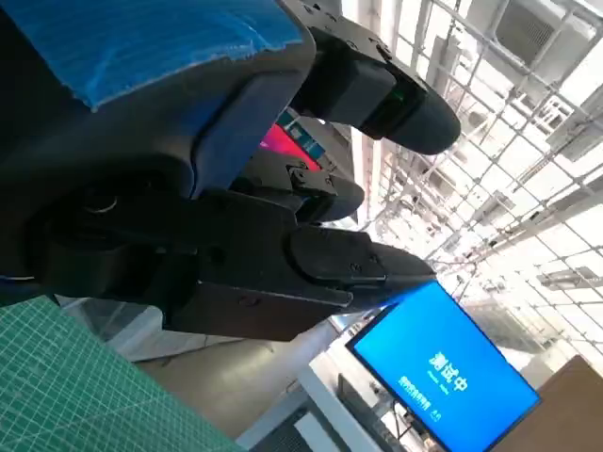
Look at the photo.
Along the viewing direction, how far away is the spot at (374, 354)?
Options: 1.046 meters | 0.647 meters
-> 1.046 meters
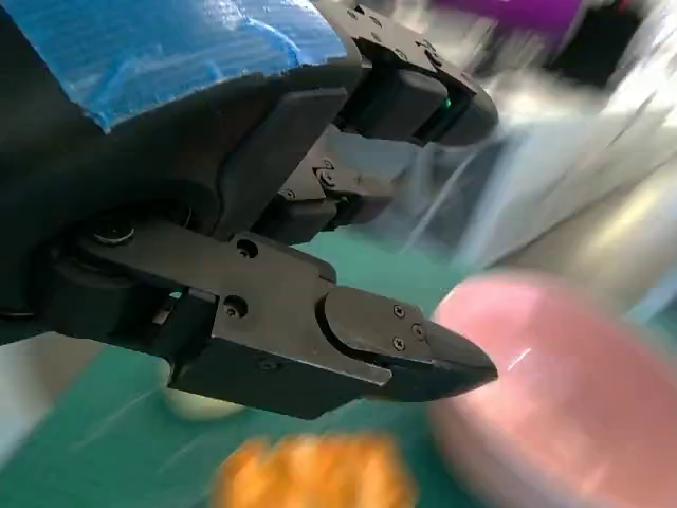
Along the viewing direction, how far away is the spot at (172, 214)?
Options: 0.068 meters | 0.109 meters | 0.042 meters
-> 0.068 meters
